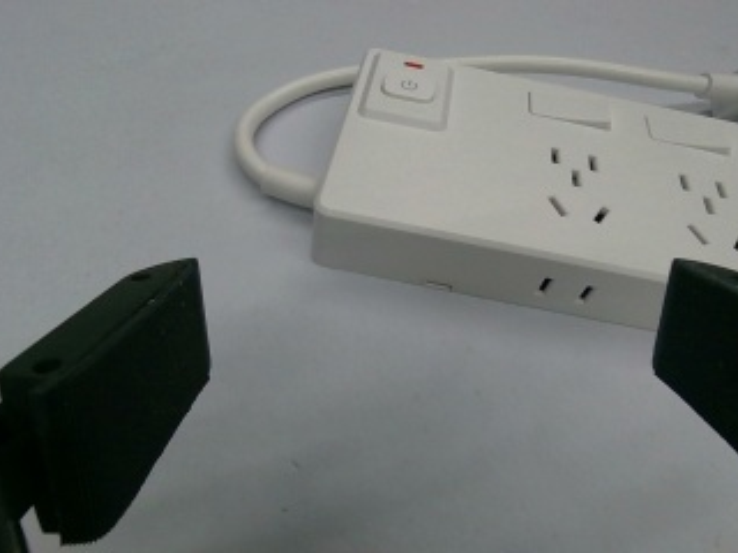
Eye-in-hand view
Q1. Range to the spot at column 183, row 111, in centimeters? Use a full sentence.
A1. Measured from the camera, the spot at column 183, row 111 is 19.5 cm away.

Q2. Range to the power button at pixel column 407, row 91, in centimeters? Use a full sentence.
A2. Measured from the camera, the power button at pixel column 407, row 91 is 17.0 cm away.

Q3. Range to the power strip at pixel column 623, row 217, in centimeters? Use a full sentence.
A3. Measured from the camera, the power strip at pixel column 623, row 217 is 14.8 cm away.

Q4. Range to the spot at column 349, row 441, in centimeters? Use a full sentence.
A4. Measured from the camera, the spot at column 349, row 441 is 12.9 cm away.

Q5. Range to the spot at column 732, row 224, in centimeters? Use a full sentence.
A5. Measured from the camera, the spot at column 732, row 224 is 15.0 cm away.

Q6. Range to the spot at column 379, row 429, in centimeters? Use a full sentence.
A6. Measured from the camera, the spot at column 379, row 429 is 13.1 cm away.

